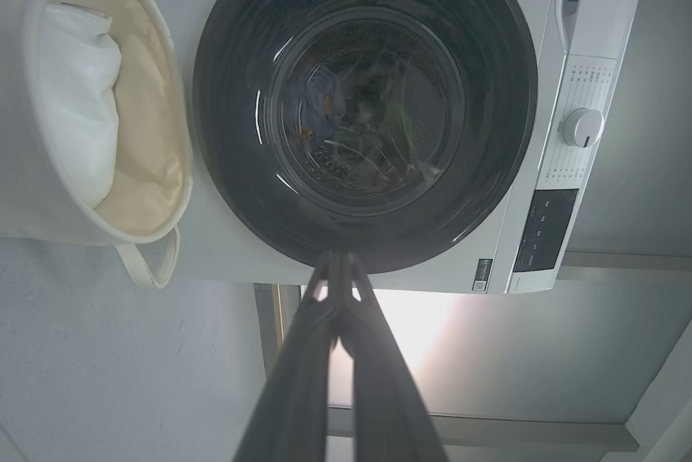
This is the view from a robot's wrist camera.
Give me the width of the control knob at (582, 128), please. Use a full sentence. The control knob at (582, 128) measures 57 mm across.
